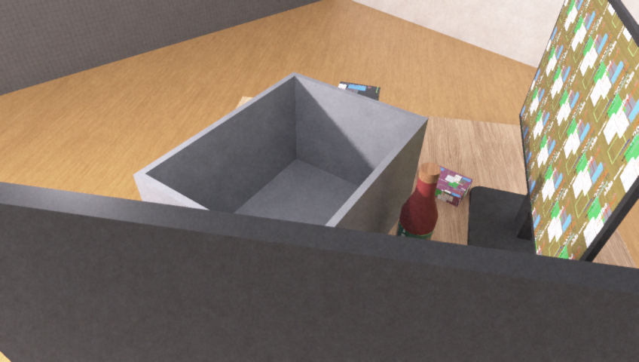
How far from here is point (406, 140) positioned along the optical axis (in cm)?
69.3

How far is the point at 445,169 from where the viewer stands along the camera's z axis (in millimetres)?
942

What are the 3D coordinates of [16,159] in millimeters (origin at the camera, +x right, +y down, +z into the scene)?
(-1501, -107, 2064)

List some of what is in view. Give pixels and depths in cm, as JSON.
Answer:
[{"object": "box", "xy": [452, 186], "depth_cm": 89.8}, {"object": "monitor", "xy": [573, 141], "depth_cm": 60.1}]

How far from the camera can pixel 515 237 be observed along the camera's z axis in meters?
0.817

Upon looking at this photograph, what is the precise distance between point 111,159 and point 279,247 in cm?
207.7

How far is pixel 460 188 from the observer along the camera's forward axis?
89.3 cm

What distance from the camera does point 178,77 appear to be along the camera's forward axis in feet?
8.943

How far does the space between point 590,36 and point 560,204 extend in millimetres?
257

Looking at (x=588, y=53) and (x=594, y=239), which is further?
(x=588, y=53)

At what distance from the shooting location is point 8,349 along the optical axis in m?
0.474

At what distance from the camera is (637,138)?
0.428 meters

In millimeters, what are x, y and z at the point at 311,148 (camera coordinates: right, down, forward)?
(-18, -73, 949)

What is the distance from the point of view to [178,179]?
68.3 centimetres

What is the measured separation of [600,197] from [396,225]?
0.410 m

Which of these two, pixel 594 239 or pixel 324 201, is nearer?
pixel 594 239

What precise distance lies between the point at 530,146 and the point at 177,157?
2.167 ft

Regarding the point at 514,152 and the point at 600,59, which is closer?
the point at 600,59
